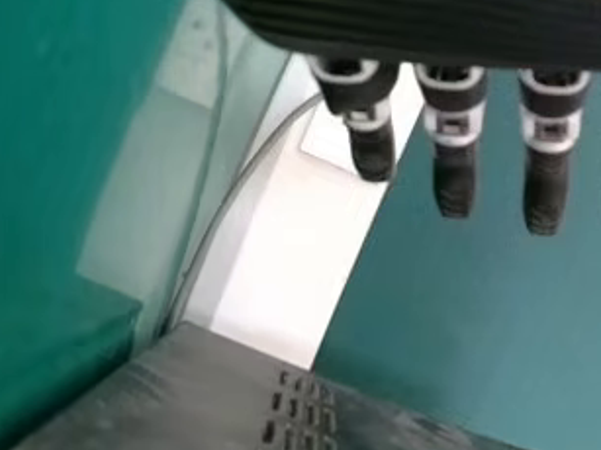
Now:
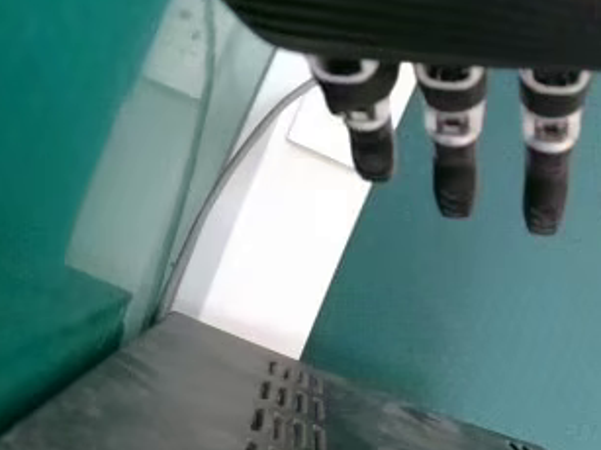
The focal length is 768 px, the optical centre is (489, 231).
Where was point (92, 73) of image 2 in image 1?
[105, 85]
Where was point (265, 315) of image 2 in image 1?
[276, 326]
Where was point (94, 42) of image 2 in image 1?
[107, 54]
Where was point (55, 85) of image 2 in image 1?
[67, 97]
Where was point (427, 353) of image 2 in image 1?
[438, 363]
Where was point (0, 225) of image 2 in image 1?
[12, 239]
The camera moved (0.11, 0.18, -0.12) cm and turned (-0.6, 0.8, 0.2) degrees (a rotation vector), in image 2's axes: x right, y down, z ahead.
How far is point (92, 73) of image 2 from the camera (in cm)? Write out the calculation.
Same point in image 1: (105, 85)
Lens distortion: too large to triangulate
Depth by eye ≈ 18.7 cm
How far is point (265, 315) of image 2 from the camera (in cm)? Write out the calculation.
Same point in image 1: (276, 326)
Lens distortion: too large to triangulate
Depth by eye ≈ 53.8 cm
